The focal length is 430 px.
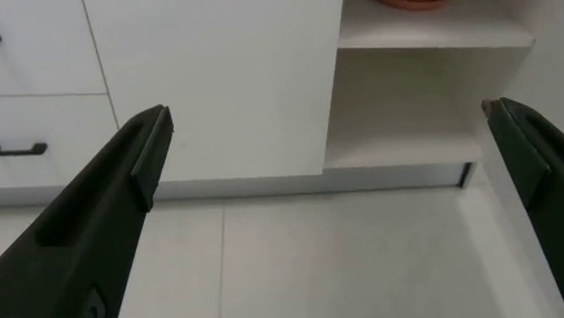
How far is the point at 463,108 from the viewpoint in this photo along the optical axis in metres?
1.003

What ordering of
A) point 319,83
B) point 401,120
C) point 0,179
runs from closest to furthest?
point 319,83
point 0,179
point 401,120

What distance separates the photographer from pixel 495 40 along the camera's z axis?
2.531 feet

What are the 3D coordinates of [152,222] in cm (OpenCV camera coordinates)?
(-27.4, 13.5, 93.8)

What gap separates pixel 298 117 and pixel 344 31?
175mm

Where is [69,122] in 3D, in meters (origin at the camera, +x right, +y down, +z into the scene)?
(-0.377, -0.065, 0.786)

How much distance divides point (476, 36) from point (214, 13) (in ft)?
1.545

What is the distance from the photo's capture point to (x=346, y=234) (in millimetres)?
928

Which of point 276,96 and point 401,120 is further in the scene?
point 401,120

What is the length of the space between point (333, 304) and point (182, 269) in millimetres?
300

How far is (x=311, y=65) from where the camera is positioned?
2.424 feet

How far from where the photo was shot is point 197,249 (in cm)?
89.3

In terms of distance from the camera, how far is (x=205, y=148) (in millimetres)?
839

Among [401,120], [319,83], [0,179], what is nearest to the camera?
[319,83]

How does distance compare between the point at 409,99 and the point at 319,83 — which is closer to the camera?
the point at 319,83

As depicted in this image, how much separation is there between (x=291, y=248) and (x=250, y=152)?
0.217m

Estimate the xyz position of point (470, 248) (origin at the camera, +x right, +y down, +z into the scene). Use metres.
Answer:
(0.402, 0.191, 0.908)

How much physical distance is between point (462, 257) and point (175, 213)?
0.619 meters

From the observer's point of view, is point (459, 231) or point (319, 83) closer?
point (319, 83)

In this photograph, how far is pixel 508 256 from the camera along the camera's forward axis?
89.7 centimetres

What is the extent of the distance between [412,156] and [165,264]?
1.847 feet

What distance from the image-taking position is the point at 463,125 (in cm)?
99.9

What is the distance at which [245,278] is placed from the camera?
845 millimetres
